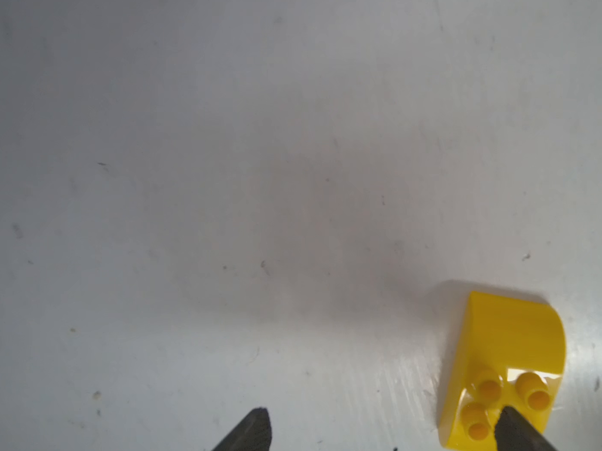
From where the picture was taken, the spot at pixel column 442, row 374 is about 107 mm away.
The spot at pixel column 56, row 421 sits 187 mm from the camera.
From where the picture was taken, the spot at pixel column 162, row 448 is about 167 mm away.
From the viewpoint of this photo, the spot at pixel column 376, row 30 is 99 mm away.
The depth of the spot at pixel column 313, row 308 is 123 mm.
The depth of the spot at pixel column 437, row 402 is 109 mm.
